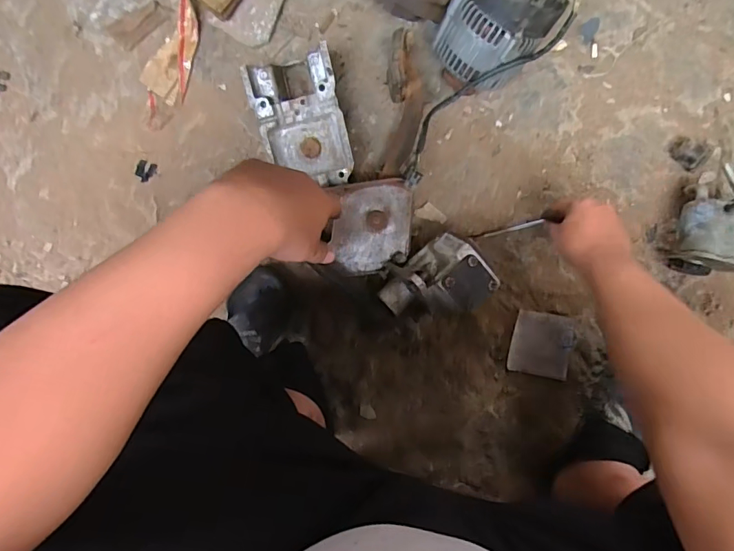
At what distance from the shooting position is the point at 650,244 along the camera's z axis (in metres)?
0.70

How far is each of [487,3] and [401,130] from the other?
195mm

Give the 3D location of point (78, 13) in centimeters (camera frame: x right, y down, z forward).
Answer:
(-46.2, -42.0, 72.3)

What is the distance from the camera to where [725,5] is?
27.31 inches

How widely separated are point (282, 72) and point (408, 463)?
2.144ft

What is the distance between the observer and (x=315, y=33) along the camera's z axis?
0.73 meters

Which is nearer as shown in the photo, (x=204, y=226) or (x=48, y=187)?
(x=204, y=226)

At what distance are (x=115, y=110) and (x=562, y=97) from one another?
726 mm

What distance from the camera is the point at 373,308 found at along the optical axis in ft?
2.43

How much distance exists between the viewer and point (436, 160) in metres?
0.73

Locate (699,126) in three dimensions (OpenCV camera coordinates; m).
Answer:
(0.514, -0.231, 0.698)

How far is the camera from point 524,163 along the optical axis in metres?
0.72

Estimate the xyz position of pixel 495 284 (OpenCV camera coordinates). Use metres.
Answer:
(0.171, 0.012, 0.601)

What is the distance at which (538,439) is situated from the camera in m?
0.71

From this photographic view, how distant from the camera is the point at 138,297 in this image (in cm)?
25.2

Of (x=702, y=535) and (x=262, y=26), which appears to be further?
(x=262, y=26)

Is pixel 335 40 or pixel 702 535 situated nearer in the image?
pixel 702 535

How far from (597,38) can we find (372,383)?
0.66 meters

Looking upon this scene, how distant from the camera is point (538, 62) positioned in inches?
27.96

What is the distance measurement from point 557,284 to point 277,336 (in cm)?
45.0

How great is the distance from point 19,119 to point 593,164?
937 millimetres
